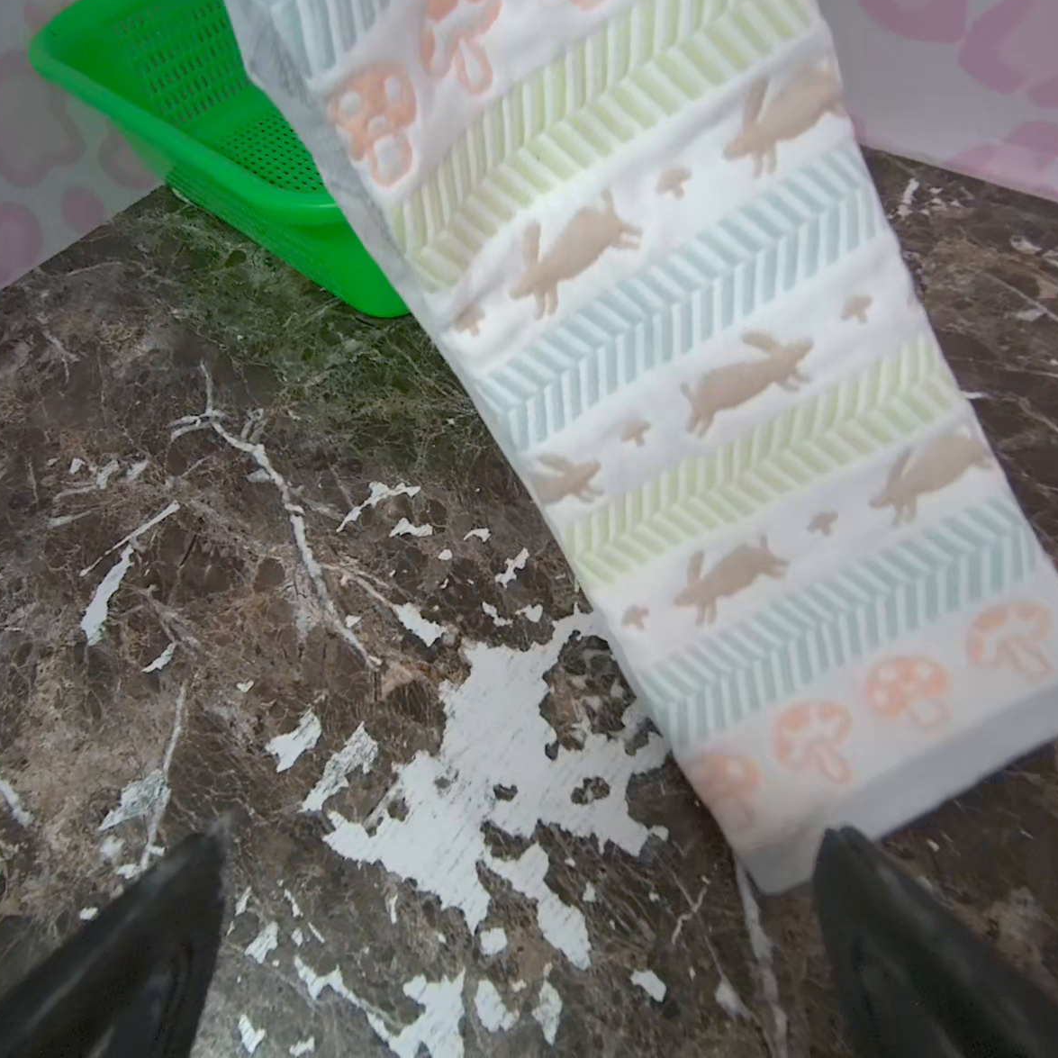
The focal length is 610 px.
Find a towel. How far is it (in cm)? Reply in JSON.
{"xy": [584, 148], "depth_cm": 15.3}
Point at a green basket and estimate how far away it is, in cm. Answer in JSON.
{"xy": [140, 47], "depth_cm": 45.6}
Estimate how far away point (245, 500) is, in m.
0.320
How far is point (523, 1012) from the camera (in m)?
0.201
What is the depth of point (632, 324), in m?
0.163
